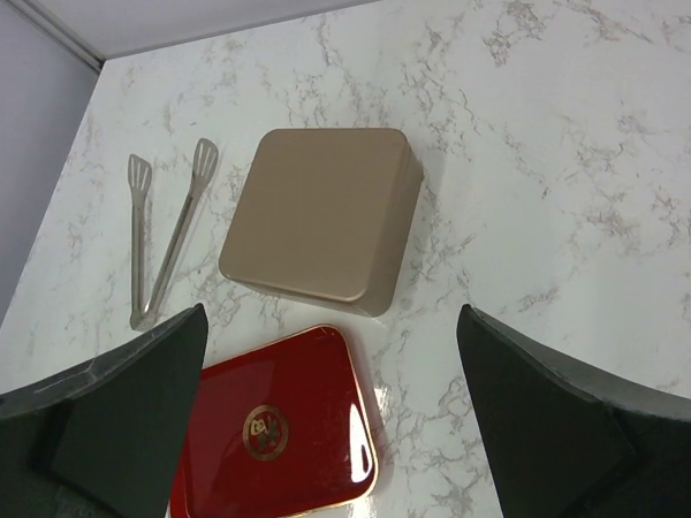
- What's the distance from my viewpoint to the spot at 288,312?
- The depth is 51.0 cm.
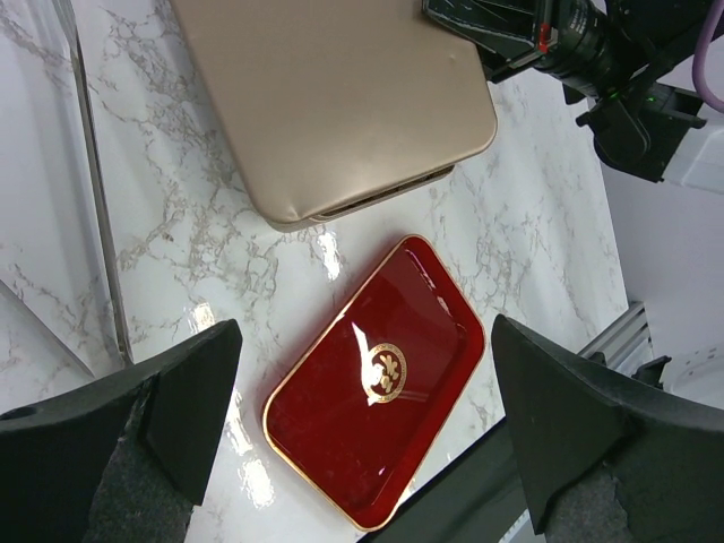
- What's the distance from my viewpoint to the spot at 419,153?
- The depth is 30.3 cm.
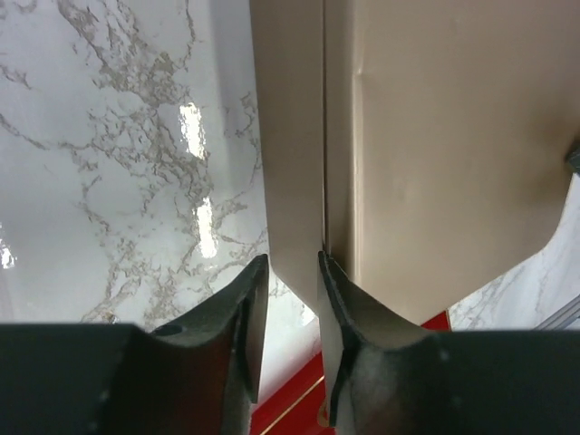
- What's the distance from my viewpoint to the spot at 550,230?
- The depth is 23.5 cm.
